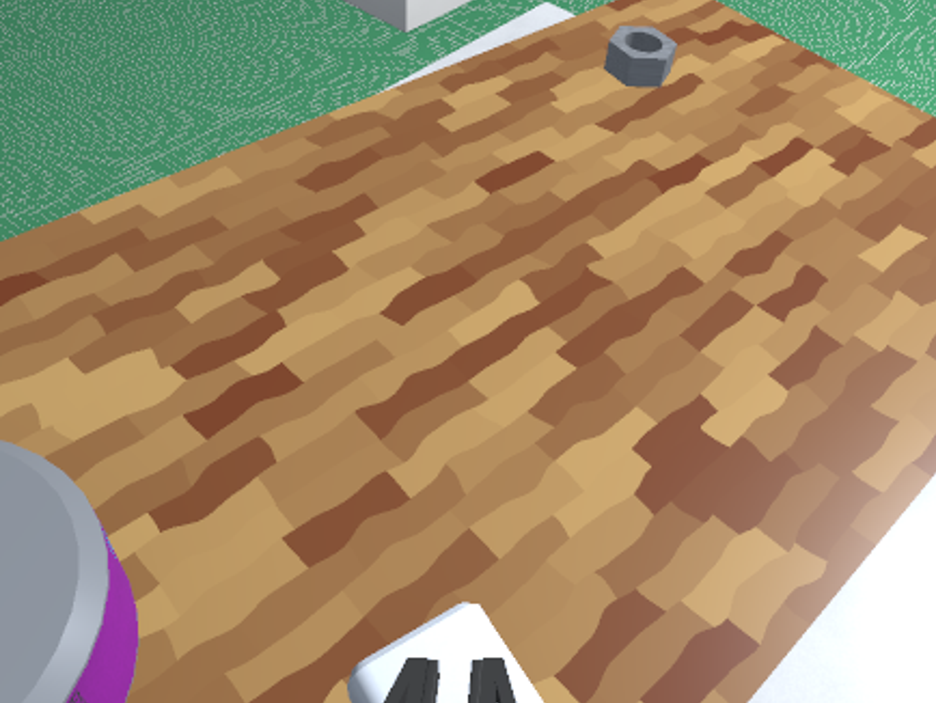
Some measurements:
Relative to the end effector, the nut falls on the right.
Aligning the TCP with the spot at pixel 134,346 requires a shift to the left.
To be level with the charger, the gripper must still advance 3.0 centimeters.
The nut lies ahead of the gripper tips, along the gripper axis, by 27.0 centimeters.
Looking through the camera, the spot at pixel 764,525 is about 23.0 centimeters away.
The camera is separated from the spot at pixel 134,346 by 24.4 centimeters.
